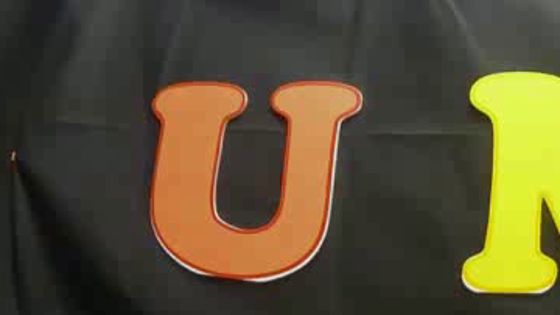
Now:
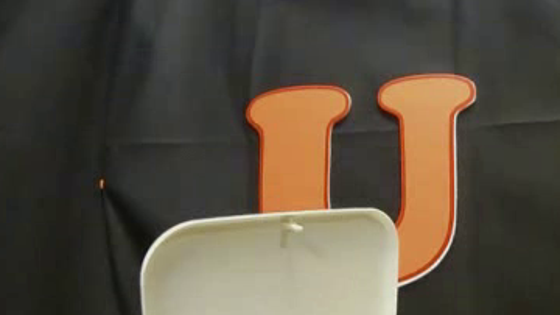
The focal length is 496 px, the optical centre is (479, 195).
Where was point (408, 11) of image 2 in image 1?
[313, 20]
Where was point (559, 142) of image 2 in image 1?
[434, 155]
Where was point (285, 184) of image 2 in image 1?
[177, 173]
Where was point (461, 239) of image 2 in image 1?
[332, 240]
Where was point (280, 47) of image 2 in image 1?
[194, 43]
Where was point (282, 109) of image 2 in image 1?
[184, 102]
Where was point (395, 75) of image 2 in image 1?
[291, 79]
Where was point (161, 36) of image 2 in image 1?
[90, 23]
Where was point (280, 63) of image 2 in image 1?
[191, 57]
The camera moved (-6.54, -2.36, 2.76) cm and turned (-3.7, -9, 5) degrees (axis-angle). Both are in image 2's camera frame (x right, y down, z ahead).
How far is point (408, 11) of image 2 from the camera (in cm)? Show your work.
Same point in image 1: (313, 20)
Lens distortion: too large to triangulate
Estimated depth ≈ 62.7 cm
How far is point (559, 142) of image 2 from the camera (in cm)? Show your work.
Same point in image 1: (434, 155)
Lens distortion: too large to triangulate
Estimated depth ≈ 57.6 cm
